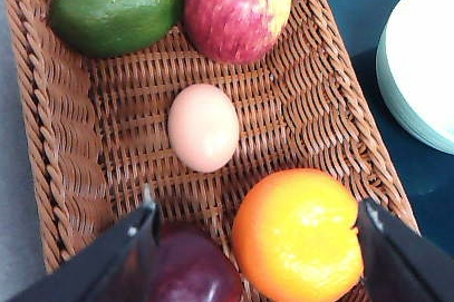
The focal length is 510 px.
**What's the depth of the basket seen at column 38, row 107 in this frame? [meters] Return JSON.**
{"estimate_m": 0.269}

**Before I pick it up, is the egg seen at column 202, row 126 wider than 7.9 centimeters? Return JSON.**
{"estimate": false}

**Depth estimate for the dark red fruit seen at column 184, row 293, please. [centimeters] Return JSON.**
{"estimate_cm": 24.5}

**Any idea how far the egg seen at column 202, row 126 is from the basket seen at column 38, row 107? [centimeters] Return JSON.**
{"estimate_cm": 9.1}

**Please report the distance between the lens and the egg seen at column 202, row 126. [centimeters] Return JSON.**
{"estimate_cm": 30.6}

